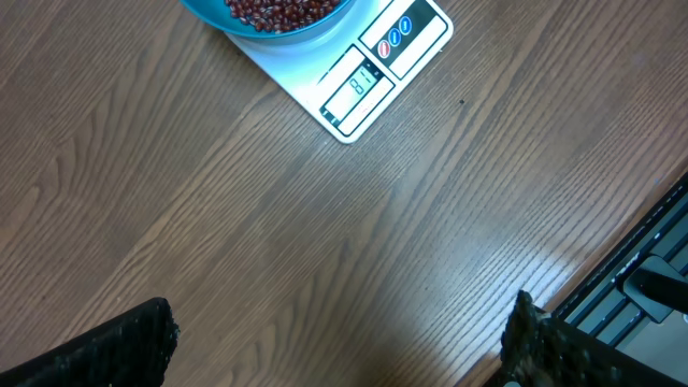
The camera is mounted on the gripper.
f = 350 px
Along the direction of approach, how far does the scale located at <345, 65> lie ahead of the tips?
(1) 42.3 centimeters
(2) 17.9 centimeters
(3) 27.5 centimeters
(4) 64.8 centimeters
3
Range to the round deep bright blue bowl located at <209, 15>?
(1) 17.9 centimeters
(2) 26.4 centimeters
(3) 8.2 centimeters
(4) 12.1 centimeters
2
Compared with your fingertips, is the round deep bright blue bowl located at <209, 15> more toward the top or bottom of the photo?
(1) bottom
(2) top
2
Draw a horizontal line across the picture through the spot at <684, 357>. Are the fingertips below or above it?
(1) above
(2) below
1
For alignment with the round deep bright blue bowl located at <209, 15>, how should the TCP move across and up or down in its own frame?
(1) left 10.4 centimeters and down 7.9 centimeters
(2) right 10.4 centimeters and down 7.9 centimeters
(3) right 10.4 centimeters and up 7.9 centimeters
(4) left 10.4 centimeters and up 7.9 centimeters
4
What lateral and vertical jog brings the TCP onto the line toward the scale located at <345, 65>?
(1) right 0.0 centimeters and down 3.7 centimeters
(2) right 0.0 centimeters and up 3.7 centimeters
2
